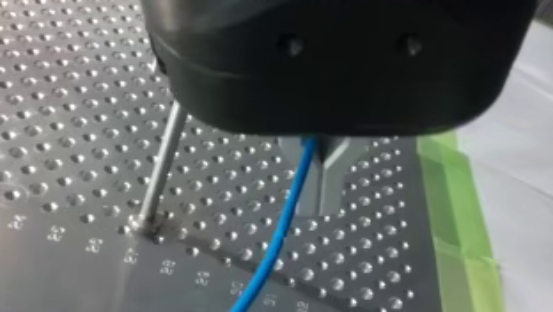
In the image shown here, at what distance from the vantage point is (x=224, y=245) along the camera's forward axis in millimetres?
316

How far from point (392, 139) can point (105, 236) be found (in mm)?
261

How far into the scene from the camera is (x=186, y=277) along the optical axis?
0.957ft

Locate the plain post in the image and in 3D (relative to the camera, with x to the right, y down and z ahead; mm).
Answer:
(160,163), at (-59, 4, 273)

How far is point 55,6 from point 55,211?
19.7cm

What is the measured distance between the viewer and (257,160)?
379mm

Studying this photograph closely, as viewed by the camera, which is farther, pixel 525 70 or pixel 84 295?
pixel 525 70

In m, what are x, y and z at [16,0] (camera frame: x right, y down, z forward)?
(-0.193, -0.115, 0.407)

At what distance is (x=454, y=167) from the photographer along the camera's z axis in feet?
1.51

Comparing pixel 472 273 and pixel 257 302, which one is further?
pixel 472 273

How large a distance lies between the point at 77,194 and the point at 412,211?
9.22 inches

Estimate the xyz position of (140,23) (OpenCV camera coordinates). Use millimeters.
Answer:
(-109, -106, 441)

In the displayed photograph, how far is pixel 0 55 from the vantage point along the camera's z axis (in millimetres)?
360

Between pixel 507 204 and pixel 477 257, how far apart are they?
88mm

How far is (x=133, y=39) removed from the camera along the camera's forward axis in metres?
0.42

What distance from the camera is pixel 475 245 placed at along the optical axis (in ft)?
1.31

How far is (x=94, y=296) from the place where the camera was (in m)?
0.27
